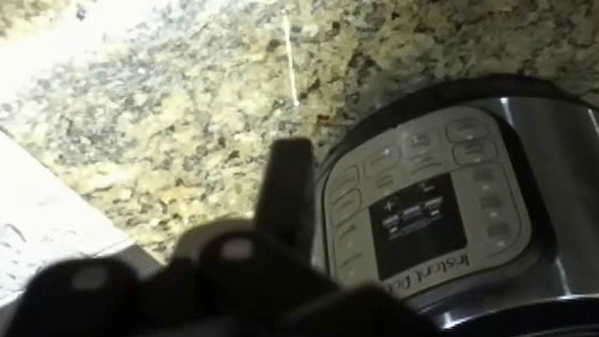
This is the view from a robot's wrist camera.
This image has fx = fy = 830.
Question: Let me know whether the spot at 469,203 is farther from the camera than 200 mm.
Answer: Yes

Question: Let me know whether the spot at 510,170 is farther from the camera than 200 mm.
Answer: Yes

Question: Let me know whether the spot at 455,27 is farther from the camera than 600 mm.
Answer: No

